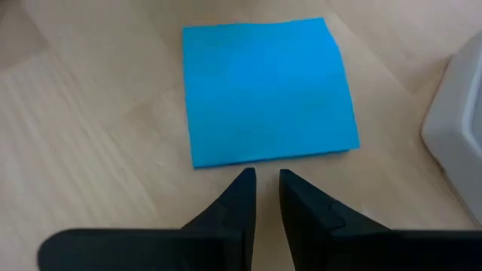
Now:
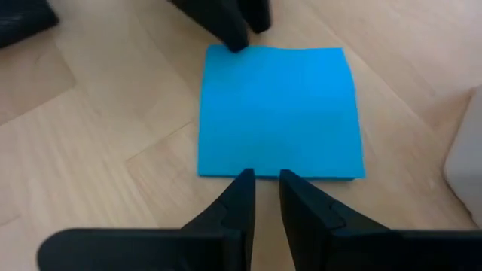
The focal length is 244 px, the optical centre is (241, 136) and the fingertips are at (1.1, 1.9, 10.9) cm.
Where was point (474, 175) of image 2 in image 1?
[449, 132]
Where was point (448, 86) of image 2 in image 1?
[428, 52]
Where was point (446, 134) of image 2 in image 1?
[425, 99]
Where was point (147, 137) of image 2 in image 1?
[129, 102]
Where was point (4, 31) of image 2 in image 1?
out of view
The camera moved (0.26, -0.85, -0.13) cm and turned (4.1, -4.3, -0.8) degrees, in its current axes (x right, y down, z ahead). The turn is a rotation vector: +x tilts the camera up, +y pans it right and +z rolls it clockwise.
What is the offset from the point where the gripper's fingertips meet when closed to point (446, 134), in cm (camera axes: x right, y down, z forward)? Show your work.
Same point in image 1: (425, 99)
Lens distortion: small
Without the rotation = (425, 99) rotated by (-4.1, 4.3, 0.8) degrees = (454, 118)
Parallax in y = 118 - 134 = -16 px
Pixels from centre = 118 - 136 = -18 px
Depth = (focal length * move down - pixels from centre * move ahead) / parallax = (244 * (-0.85) - (-18) * (-0.13)) / (-16) = (-207.4 - 2.34) / (-16) = -209.74 / (-16) = 13.1 cm
Right of the camera ~ 11.2 cm
Down from the camera ~ -0.1 cm
Offset = (right, down, depth) - fingertips = (11.2, -0.1, 13.1) - (1.1, 1.9, 10.9) = (10.1, -2.0, 2.2) cm
Between the fingers? no
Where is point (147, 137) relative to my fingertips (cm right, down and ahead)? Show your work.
Same point in image 1: (129, 102)
Lens distortion: small
Without the rotation = (129, 102) rotated by (-4.1, 4.3, 0.8) degrees = (152, 119)
Parallax in y = 119 - 137 = -18 px
Pixels from centre = 119 - 136 = -17 px
Depth = (focal length * move down - pixels from centre * move ahead) / parallax = (244 * (-0.85) - (-17) * (-0.13)) / (-18) = (-207.4 - 2.21) / (-18) = -209.61 / (-18) = 11.6 cm
Right of the camera = (x - centre x) * depth / focal length = (147 - 241) * 11.6 / 244 = -4.5 cm
Down from the camera = (y - centre y) * depth / focal length = (137 - 136) * 11.6 / 244 = 0.0 cm
Offset = (right, down, depth) - fingertips = (-4.5, 0.0, 11.6) - (1.1, 1.9, 10.9) = (-5.6, -1.9, 0.7) cm
Between the fingers? no
